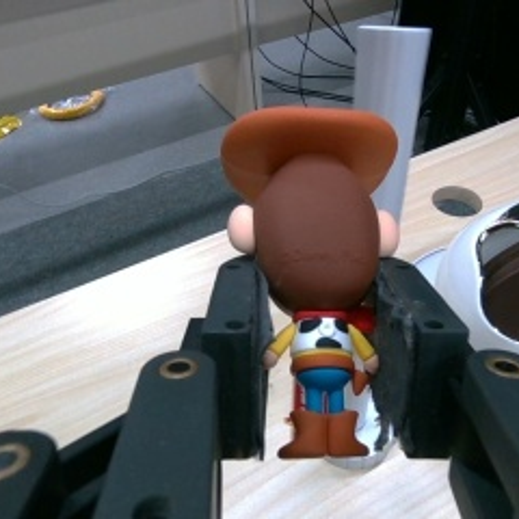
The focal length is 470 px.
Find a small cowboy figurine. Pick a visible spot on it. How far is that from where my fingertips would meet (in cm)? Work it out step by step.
Where the fingertips would meet: at (316, 290), depth ≈ 11.4 cm
Small cowboy figurine: at (316, 269), depth ≈ 9.3 cm
Ahead = object depth - fingertip depth = 9.3 - 11.4 = -2.1 cm
Right of the fingertips ≈ -0.2 cm
Down from the fingertips ≈ -0.6 cm
Distance = √(ahead² + right² + down²) = √((-2.1)² + (-0.2)² + (-0.6)²) = 2.2 cm
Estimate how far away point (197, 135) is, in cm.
194.9
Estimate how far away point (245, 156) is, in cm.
11.8
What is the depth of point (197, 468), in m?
0.052
